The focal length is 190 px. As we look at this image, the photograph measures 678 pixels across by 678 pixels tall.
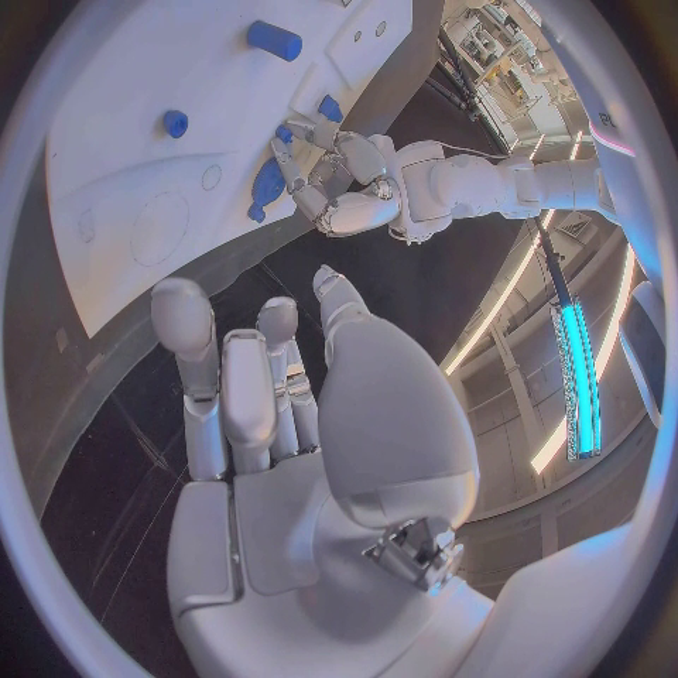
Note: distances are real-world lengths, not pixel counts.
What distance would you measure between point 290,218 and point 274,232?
0.180 feet

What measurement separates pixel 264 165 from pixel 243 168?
0.117 ft

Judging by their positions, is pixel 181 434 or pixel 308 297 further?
pixel 308 297

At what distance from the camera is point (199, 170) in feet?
0.40

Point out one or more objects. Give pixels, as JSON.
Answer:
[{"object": "empty palm", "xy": [281, 519]}]

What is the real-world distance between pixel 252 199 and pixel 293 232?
0.923ft

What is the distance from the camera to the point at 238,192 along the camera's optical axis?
0.19m

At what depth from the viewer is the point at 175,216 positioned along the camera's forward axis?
0.430 ft

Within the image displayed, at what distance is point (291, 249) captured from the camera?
0.92 metres

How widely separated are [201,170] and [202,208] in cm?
4.0

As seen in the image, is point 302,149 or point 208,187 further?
point 302,149

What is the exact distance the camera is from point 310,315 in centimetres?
94.6

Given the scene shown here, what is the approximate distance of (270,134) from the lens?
0.17m

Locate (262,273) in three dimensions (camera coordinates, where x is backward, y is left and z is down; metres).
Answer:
(-0.911, 0.358, -0.264)

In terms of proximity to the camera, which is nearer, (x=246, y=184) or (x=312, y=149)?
(x=246, y=184)

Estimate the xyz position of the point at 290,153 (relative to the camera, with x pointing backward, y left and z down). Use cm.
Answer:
(-19.1, 5.2, -18.4)

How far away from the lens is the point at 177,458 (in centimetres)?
51.6

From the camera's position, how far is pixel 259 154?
0.18m
